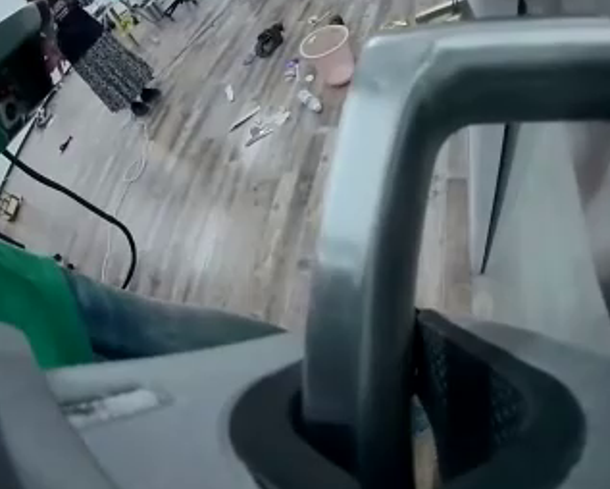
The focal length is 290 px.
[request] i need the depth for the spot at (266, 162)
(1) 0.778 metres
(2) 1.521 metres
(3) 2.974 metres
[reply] 2
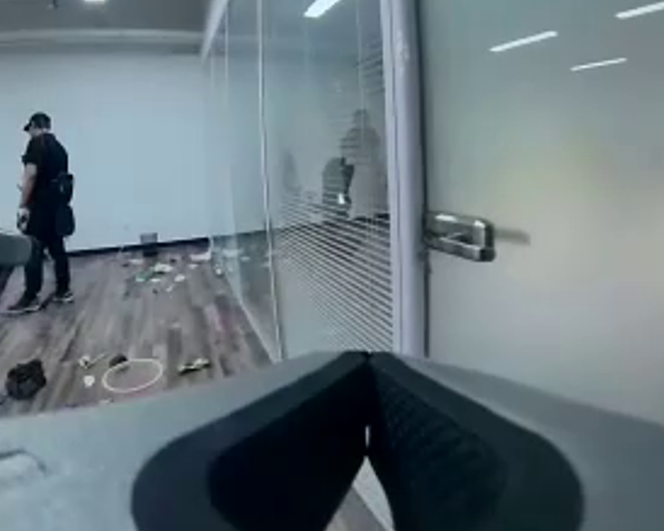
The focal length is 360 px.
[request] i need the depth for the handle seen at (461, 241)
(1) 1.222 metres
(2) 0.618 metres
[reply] 2
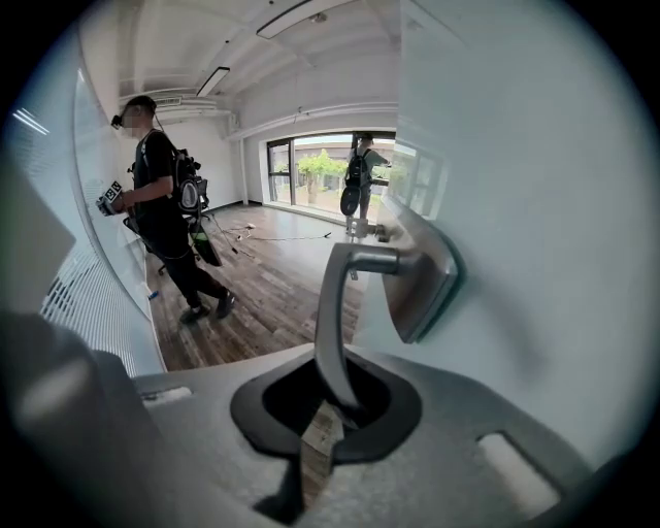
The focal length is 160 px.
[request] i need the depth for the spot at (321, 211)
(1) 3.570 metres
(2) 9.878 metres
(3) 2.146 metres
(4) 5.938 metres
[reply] 1
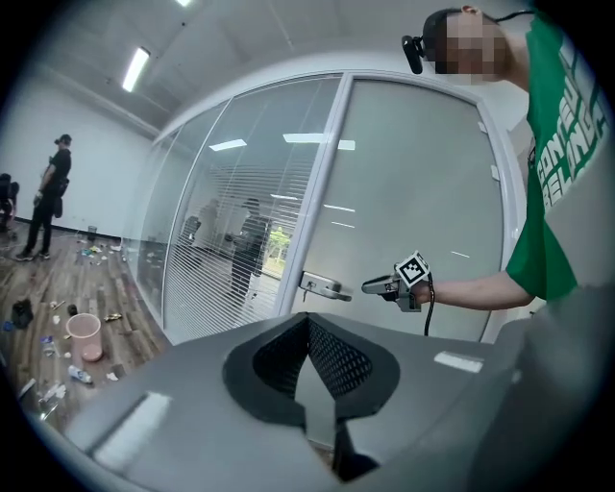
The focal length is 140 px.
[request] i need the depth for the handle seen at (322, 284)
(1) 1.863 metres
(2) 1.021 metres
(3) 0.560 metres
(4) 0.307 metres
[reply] 3
